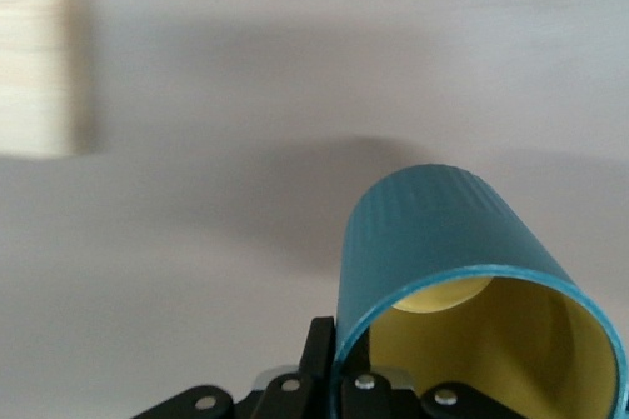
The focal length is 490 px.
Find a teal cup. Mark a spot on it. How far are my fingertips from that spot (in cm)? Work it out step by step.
Where the fingertips would meet: pixel (340, 344), depth ≈ 16.4 cm
Teal cup: pixel (457, 294), depth ≈ 23.1 cm
Ahead = object depth − fingertip depth = 23.1 − 16.4 = 6.7 cm
Right of the fingertips ≈ 5.1 cm
Down from the fingertips ≈ 0.0 cm
Straight-line distance = √(ahead² + right² + down²) = √(6.7² + 5.1² + 0.0²) = 8.4 cm
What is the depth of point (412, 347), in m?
0.212
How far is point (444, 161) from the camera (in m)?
0.295
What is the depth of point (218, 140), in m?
0.302
